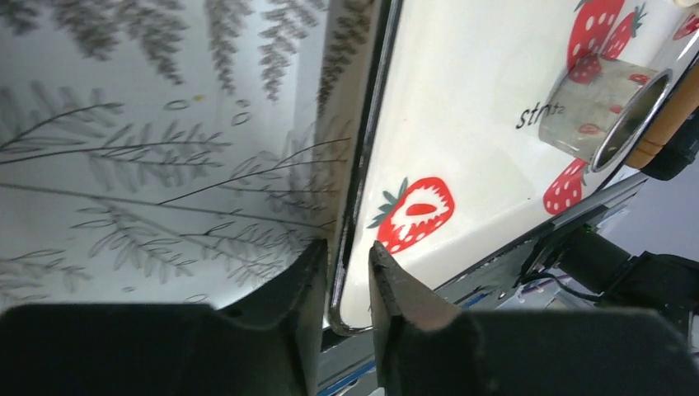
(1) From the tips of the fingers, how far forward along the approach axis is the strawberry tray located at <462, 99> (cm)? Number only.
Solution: 4.6
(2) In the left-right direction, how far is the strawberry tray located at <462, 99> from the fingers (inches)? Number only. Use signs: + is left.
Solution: -1.9
